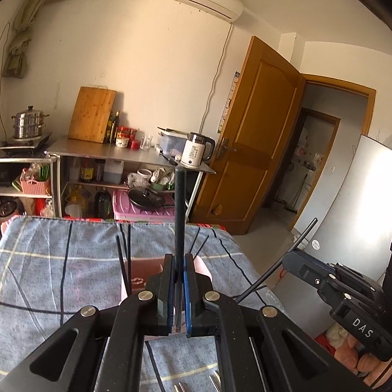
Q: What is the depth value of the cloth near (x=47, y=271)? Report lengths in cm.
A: 29.6 cm
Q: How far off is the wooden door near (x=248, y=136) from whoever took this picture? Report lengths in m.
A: 1.491 m
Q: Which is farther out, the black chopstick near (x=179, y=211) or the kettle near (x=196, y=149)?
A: The kettle
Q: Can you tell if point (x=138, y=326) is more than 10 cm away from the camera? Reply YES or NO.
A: NO
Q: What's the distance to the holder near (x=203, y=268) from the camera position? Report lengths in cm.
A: 31.8 cm
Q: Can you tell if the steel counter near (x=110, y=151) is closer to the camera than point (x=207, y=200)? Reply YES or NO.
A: YES
